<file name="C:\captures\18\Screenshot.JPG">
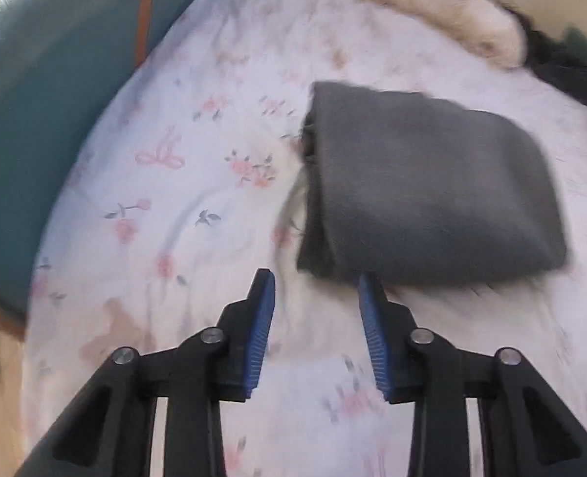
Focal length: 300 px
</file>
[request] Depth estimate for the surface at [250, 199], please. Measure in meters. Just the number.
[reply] 0.255
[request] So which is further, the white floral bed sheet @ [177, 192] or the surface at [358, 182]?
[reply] white floral bed sheet @ [177, 192]
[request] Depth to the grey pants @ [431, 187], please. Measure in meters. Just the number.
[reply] 0.201
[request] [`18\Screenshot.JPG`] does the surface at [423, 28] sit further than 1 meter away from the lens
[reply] No
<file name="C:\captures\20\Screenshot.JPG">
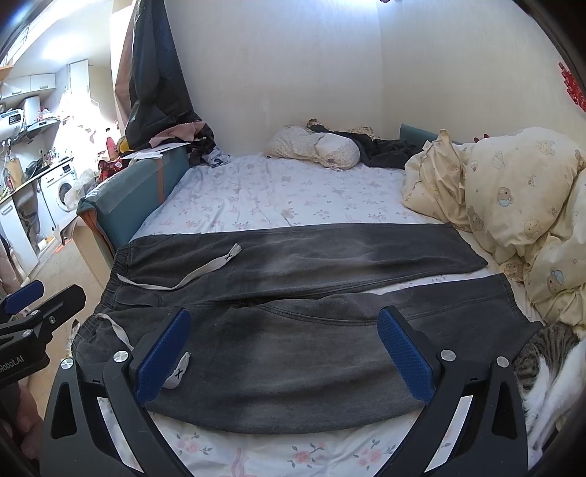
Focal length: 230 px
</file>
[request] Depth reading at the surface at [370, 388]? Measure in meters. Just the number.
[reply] 0.254
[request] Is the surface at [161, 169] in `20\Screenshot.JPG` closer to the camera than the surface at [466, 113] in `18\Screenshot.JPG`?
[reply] No
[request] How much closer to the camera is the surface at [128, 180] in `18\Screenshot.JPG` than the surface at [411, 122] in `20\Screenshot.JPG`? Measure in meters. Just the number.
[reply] 0.963
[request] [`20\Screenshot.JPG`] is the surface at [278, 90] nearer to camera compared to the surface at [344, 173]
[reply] No
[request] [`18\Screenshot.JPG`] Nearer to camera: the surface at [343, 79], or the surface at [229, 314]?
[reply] surface at [229, 314]
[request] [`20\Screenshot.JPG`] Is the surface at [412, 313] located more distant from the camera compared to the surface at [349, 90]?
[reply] No
